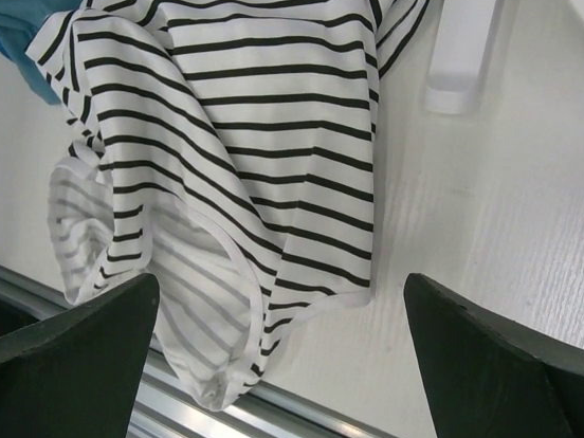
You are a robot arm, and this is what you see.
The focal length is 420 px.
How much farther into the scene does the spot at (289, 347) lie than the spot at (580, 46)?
About 3.1 in.
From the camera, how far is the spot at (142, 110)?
About 12.4 in.
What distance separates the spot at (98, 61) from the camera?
About 11.7 in.
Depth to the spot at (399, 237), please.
About 11.1 in.
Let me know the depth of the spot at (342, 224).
About 10.9 in.
